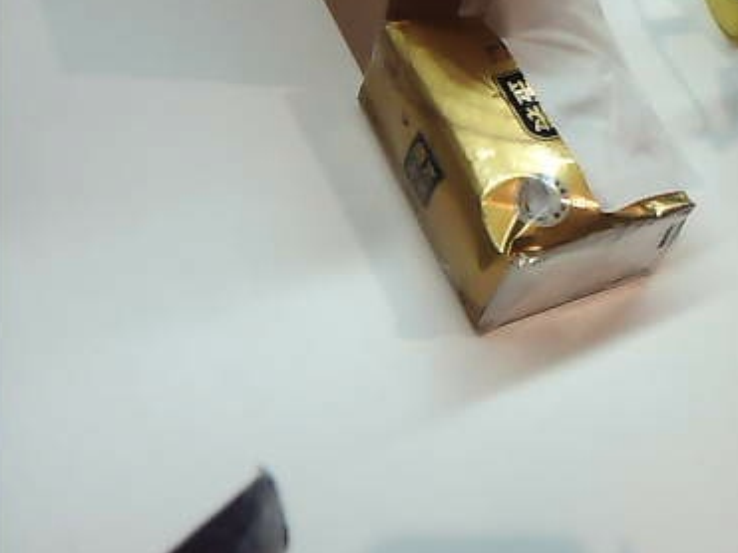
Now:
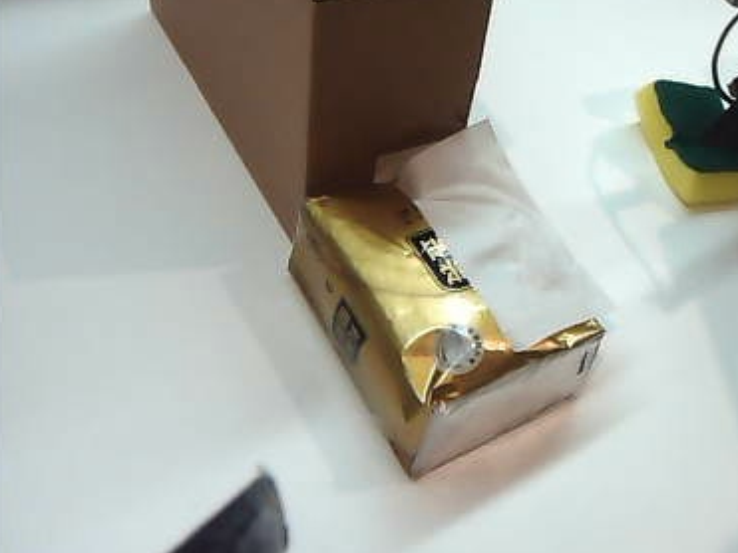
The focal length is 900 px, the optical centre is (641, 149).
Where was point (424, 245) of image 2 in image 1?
[511, 87]
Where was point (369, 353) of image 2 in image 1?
[444, 194]
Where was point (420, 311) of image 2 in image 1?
[504, 155]
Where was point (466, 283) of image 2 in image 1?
[554, 133]
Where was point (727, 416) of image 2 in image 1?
out of view
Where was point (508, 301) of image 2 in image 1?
[596, 158]
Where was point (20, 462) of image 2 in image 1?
[63, 262]
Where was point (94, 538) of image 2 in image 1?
[139, 351]
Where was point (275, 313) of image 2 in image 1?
[342, 143]
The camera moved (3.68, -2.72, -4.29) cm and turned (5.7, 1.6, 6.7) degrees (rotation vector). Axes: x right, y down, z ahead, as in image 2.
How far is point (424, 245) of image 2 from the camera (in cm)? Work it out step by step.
In image 1: (511, 87)
Lens distortion: small
With the camera's turn undone = (511, 87) rotated by (-5.7, -1.6, -6.7) degrees = (484, 193)
Parallax in x = 484 - 424 = 60 px
Pixels from centre = 484 - 641 = -157 px
Depth = (focal length · move right - pixels from centre · move ahead) / parallax = (900 · 3.68 - (-157) · (-4.29)) / 60 = (3312 - 673.53) / 60 = 2638.47 / 60 = 44.0 cm
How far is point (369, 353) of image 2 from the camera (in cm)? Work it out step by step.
In image 1: (444, 194)
Lens distortion: small
With the camera's turn undone = (444, 194) rotated by (-5.7, -1.6, -6.7) degrees = (427, 310)
Parallax in x = 427 - 369 = 58 px
Pixels from centre = 427 - 641 = -214 px
Depth = (focal length · move right - pixels from centre · move ahead) / parallax = (900 · 3.68 - (-214) · (-4.29)) / 58 = (3312 - 918.06) / 58 = 2393.94 / 58 = 41.3 cm
